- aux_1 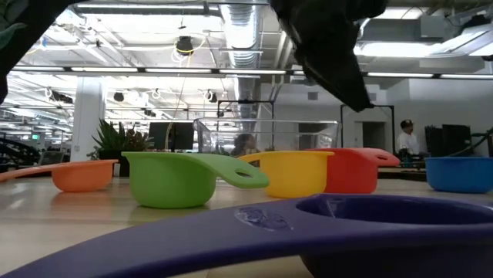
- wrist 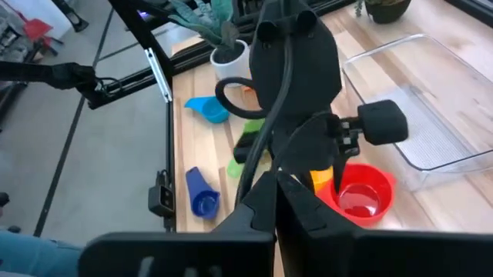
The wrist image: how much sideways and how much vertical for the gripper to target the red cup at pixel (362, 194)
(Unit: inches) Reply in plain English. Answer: 6.6 inches to the right and 6.4 inches down, then it's aligned.
